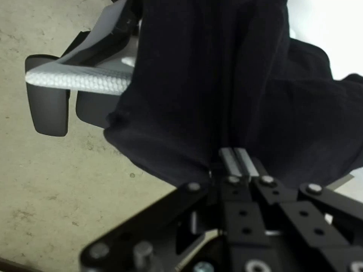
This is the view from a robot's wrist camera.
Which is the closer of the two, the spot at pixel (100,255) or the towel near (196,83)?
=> The spot at pixel (100,255)
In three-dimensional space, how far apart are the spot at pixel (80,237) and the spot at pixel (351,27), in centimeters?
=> 217.4 cm
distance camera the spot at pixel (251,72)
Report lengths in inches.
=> 6.7 in
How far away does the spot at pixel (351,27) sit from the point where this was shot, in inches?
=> 18.8 in
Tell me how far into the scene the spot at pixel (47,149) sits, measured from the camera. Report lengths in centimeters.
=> 162.0 cm
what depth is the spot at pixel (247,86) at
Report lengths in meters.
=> 0.170 m
